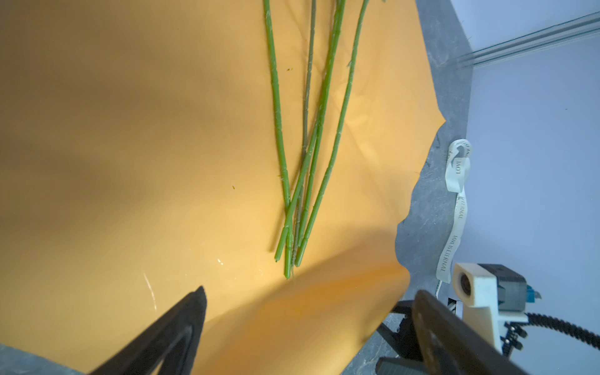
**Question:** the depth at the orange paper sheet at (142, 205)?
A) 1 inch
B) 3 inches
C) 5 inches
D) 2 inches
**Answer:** C)

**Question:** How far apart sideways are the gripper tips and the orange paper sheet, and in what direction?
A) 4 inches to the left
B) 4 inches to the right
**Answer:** A)

